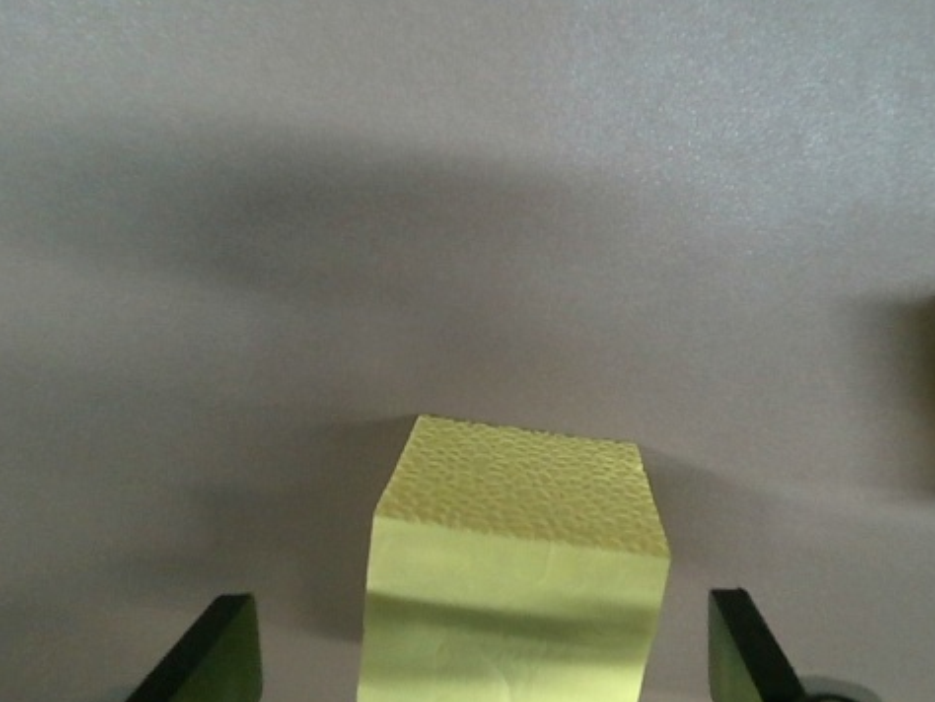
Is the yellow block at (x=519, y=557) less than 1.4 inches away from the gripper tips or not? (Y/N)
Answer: Y
